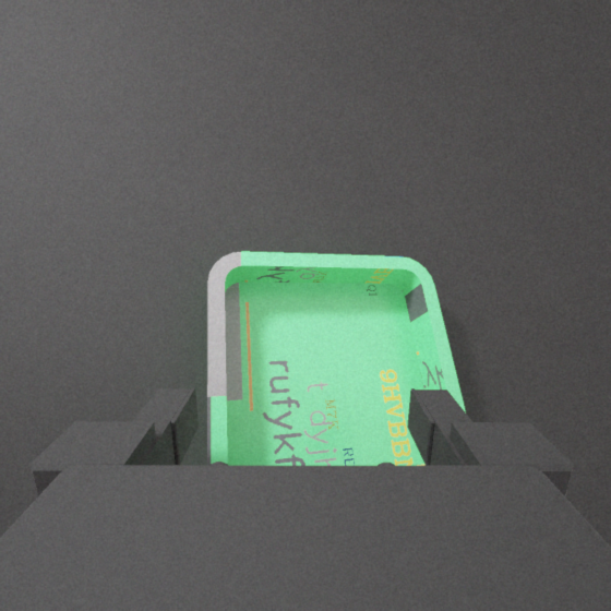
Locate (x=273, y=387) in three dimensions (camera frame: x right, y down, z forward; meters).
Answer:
(-0.015, 0.039, 0.167)

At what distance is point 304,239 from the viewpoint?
0.673 feet

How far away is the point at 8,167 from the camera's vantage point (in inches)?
7.05

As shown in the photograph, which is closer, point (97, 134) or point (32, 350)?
point (32, 350)

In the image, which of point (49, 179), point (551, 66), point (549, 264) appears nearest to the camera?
point (49, 179)

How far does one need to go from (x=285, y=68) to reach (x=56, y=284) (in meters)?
0.212

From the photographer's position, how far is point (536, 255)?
0.245 m

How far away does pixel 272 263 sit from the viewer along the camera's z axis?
170 millimetres

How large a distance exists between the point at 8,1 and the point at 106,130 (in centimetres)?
11.4

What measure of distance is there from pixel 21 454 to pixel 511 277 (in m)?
0.275

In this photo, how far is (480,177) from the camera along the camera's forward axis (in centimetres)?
26.1

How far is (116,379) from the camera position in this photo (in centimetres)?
15.5

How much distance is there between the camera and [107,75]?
21.5 centimetres

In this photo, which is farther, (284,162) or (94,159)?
(284,162)

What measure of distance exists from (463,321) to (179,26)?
0.275 metres

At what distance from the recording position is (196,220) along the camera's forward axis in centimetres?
19.3

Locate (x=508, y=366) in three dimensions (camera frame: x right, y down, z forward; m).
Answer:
(0.119, 0.036, 0.206)
